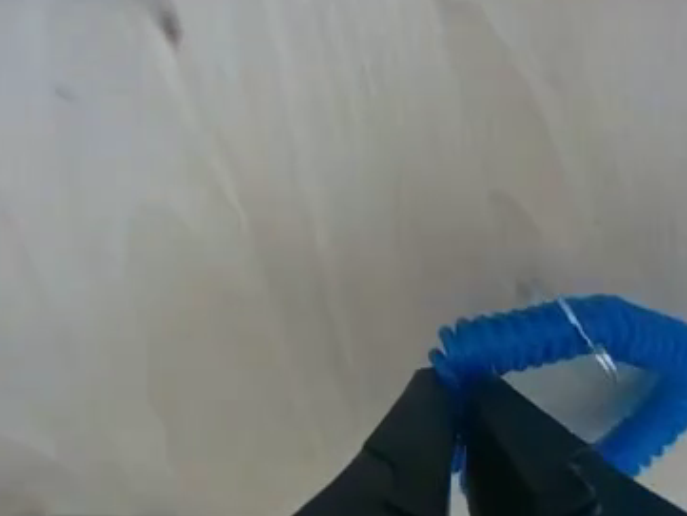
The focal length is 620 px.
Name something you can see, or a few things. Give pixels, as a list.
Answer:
- blue coiled band (665, 347)

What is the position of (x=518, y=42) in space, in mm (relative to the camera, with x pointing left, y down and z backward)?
(-33, -41, -117)

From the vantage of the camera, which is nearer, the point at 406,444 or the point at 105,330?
the point at 406,444

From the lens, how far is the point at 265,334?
0.131 metres

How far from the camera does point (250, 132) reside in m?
0.125

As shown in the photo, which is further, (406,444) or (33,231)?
(33,231)

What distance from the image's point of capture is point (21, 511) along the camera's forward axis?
5.70 inches

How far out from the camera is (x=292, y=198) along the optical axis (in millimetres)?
126

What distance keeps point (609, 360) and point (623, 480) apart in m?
0.062

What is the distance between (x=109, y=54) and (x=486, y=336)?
9.0 centimetres

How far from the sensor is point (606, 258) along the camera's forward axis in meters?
0.121

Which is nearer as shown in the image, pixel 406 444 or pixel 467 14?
pixel 406 444

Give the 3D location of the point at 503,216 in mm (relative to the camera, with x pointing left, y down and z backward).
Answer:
(-32, -8, -122)

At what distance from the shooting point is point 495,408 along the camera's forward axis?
85 mm

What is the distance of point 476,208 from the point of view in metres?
0.122

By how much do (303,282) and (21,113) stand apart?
2.55 inches

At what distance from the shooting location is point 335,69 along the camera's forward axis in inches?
4.76
